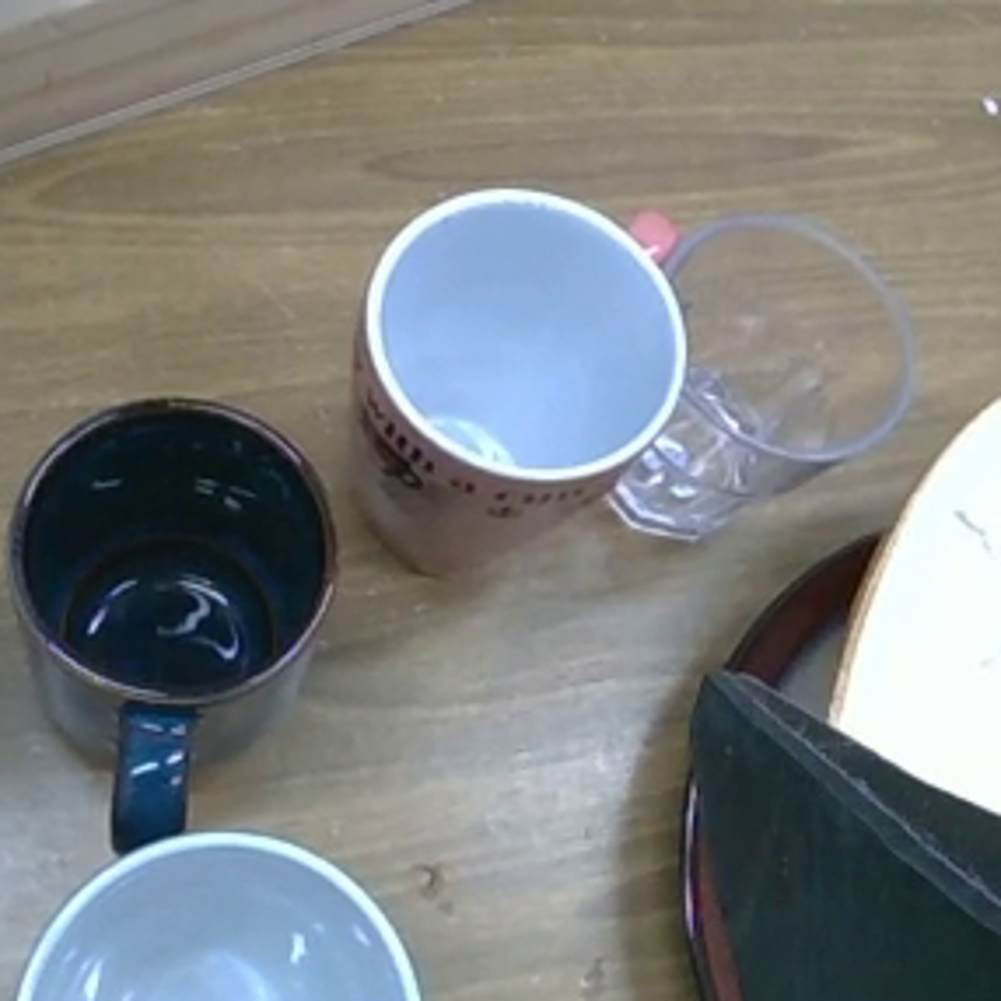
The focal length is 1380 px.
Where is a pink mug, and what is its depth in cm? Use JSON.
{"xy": [519, 348], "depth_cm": 33.5}
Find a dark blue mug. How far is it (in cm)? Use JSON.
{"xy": [169, 523], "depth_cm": 31.4}
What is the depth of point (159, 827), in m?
0.255
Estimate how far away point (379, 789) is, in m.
0.335
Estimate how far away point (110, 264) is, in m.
0.375
